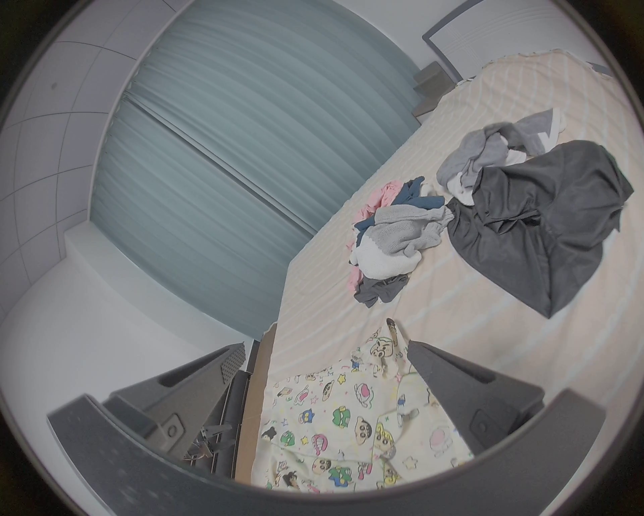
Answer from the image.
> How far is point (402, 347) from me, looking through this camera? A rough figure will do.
roughly 0.3 meters
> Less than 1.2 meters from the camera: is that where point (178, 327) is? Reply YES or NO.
NO
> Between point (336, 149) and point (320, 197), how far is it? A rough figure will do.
roughly 0.4 meters
